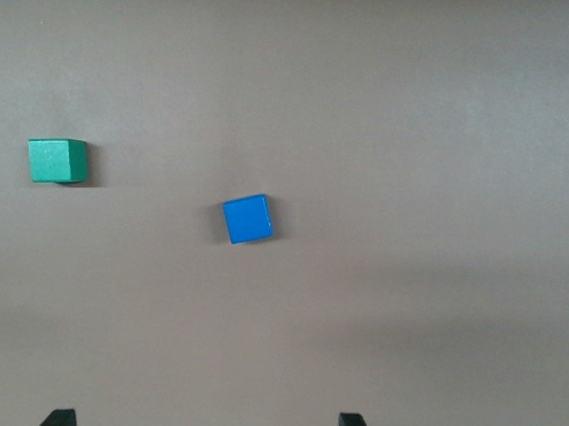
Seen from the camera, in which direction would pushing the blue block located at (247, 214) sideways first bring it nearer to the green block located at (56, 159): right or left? Left
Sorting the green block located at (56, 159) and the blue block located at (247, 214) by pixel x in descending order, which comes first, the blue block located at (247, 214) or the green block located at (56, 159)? The blue block
